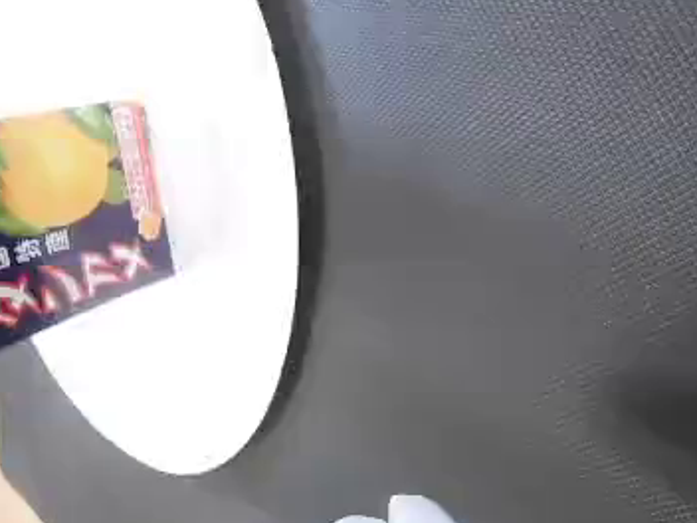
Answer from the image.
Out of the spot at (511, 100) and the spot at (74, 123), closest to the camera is the spot at (511, 100).
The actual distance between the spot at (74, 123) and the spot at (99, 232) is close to 1.0 inches.
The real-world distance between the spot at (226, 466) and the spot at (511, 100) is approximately 4.8 inches.
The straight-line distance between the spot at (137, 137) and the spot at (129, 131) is 0.1 inches.
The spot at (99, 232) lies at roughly 6.3 inches from the camera.
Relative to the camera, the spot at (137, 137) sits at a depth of 6.5 inches.
